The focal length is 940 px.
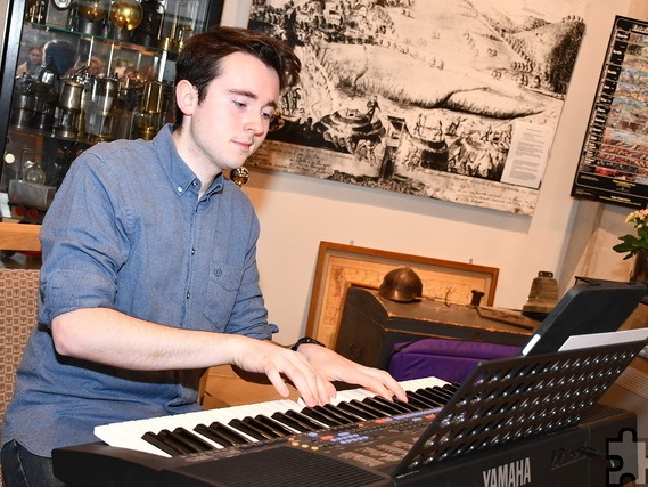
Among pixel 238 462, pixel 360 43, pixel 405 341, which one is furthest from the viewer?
pixel 360 43

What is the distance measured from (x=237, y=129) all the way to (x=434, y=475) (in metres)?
1.00

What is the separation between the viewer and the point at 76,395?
1.99 meters

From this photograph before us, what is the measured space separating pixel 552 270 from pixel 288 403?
3933 mm

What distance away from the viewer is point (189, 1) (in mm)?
4525

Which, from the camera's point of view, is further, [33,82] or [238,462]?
[33,82]

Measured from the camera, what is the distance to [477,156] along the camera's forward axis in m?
5.11

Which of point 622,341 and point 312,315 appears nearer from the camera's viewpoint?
point 622,341

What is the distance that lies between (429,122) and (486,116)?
1.09ft

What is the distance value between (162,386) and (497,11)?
11.5ft

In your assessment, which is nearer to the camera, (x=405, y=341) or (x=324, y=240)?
(x=405, y=341)

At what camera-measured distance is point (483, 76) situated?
198 inches

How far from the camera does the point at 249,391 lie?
480cm

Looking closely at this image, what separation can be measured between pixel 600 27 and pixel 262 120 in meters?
3.56

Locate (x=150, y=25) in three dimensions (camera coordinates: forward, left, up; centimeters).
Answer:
(450, 83, 104)

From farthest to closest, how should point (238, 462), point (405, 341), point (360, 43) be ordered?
1. point (360, 43)
2. point (405, 341)
3. point (238, 462)

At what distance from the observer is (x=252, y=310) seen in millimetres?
2388

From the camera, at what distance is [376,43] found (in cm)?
480

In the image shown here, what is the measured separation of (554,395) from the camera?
5.38 feet

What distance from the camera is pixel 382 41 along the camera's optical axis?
15.8 feet

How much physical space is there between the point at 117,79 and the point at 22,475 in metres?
2.92

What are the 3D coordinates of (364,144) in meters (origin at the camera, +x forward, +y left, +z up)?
(4.92, -0.21, 0.52)

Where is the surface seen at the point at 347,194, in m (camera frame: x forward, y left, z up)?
(4.99, -0.13, 0.26)
